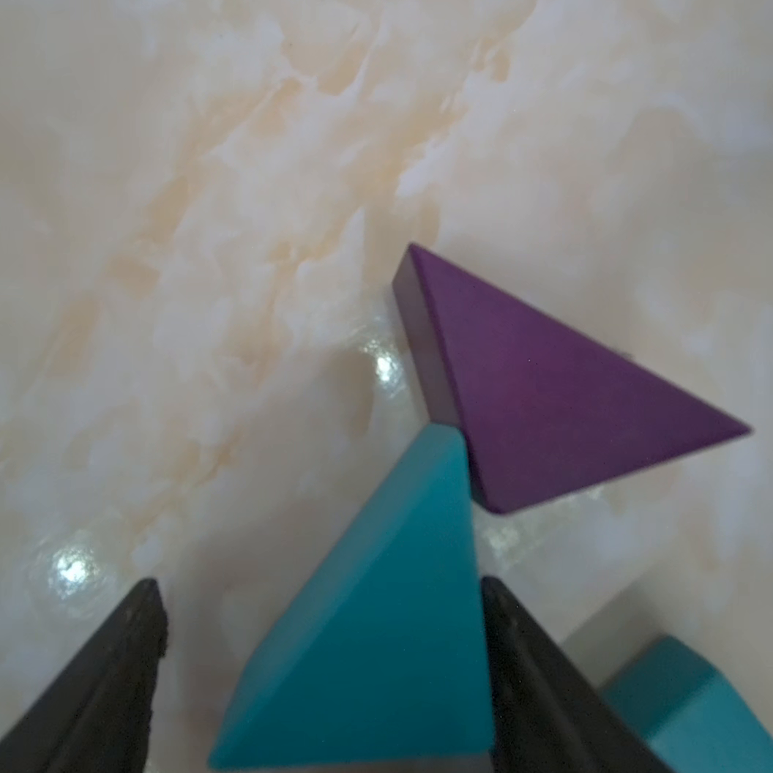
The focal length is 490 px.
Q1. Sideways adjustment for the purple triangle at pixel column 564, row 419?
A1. It's 3.6 centimeters to the right.

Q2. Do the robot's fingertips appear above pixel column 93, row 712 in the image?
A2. Yes.

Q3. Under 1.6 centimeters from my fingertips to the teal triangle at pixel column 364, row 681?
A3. no

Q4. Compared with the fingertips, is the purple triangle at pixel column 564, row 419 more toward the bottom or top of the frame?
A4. The purple triangle at pixel column 564, row 419 is closer to the top edge than the fingertips.

